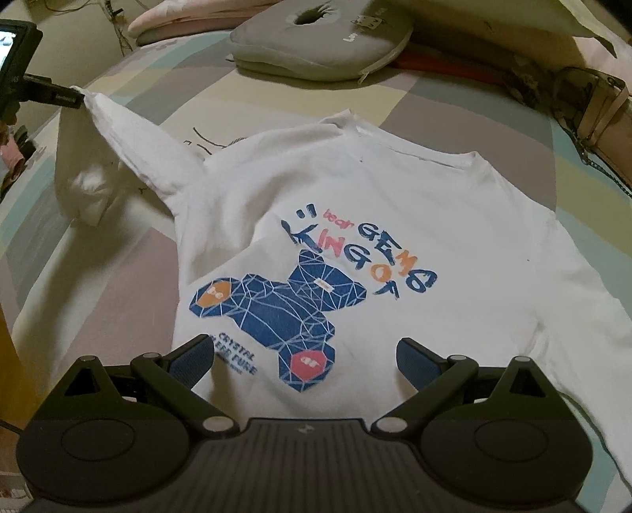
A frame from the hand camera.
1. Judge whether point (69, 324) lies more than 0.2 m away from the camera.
yes
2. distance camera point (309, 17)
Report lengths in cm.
Estimated at 40.4 cm.
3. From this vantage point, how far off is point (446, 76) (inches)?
It's about 14.9 in away.
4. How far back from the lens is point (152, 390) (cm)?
7.0 cm.
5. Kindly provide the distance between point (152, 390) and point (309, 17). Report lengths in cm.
About 61.6 cm apart.
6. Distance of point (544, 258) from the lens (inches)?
It's 8.4 in away.
